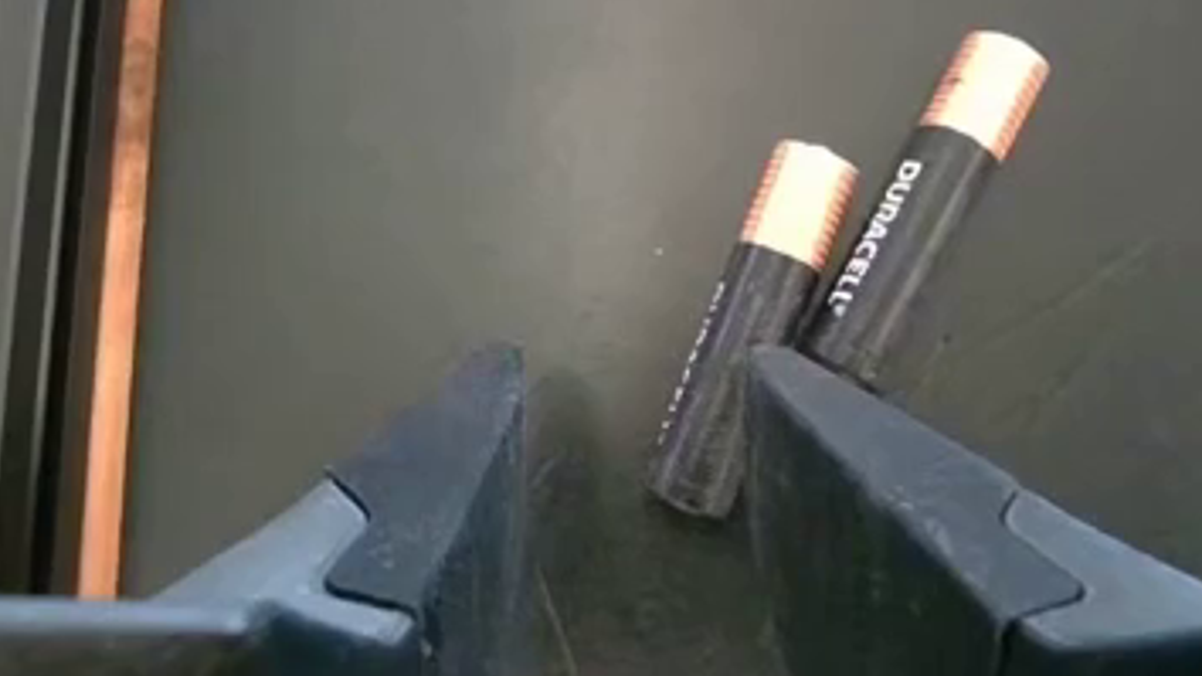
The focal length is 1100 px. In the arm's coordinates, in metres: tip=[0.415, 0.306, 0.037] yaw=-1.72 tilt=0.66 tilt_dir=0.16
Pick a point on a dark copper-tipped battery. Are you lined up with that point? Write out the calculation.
Dark copper-tipped battery: pixel (786, 239)
Going straight down, the gripper lands at: (667, 422)
Gap right in the picture ≈ 0.016 m
Gap up in the picture ≈ 0.021 m
Picture right, in the arm's axes = (cos(yaw), sin(yaw)) = (cos(-1.72), sin(-1.72)) = (-0.149, -0.989)
Picture up, in the arm's axes = (-sin(yaw), cos(yaw)) = (0.989, -0.149)
Move = gap right · picture right + gap up · picture up = 0.016 · (-0.149, -0.989) + 0.021 · (0.989, -0.149) = (0.018, -0.019) m
Goal = tip + move = (0.415, 0.306) + (0.018, -0.019) = (0.433, 0.287) m
Length of the move = √(0.018² + (-0.019)²) = 0.026 m
Lined up (within 0.02 m)? 0.026 ≥ 0.02, so no
